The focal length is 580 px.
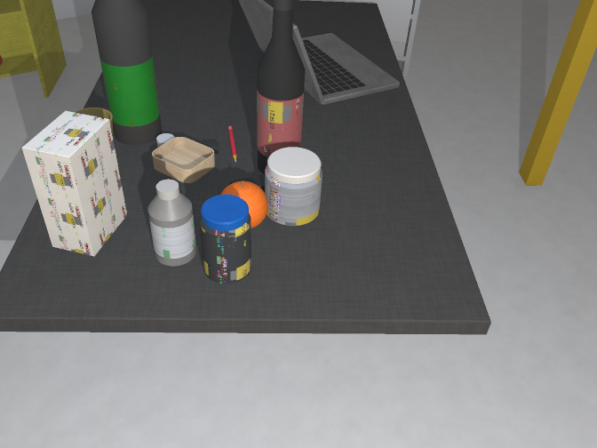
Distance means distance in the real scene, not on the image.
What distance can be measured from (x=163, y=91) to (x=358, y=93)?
0.415 m

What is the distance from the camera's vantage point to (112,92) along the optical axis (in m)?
1.009

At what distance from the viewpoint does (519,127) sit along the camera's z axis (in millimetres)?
2412

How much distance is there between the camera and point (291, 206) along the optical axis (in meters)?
0.886

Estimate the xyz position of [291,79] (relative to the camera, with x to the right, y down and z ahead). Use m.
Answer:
(-0.010, -0.224, 0.899)

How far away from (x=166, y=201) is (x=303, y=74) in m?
0.306

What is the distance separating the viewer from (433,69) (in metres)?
2.793

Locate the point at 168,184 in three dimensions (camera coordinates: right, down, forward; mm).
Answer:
(-176, -54, 786)

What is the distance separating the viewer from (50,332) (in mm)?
1503

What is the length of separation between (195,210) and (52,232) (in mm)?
216

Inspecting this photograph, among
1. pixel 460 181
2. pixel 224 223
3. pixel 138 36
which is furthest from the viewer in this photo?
pixel 460 181

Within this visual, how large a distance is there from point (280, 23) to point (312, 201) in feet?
0.881

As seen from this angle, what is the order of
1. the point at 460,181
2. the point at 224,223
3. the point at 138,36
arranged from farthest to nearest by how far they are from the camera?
the point at 460,181 > the point at 138,36 > the point at 224,223

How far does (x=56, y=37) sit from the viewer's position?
8.241 feet

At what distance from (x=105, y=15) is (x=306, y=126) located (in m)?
0.419

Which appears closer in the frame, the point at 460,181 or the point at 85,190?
the point at 85,190

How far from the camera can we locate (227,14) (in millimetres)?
1575

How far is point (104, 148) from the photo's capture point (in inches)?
31.97

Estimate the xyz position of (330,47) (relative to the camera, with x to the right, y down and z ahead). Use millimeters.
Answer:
(79, -430, 1414)

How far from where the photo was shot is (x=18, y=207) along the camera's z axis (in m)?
1.876

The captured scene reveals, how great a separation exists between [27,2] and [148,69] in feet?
4.997
